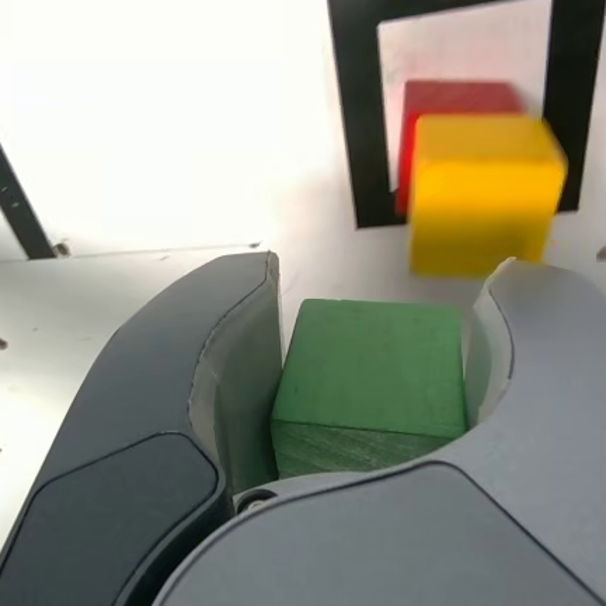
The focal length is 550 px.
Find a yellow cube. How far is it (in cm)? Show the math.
Location: (488, 173)
Edges: (411, 194), (559, 194)
Size in the image = 559 − 411 = 148 px
Actual size ≈ 4.1 cm
Depth = focal length × actual size ÷ size in the image = 550 × 4.1 ÷ 148 = 15.2 cm
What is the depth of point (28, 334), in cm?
35.4
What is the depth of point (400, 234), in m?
0.26
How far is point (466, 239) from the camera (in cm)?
16.8
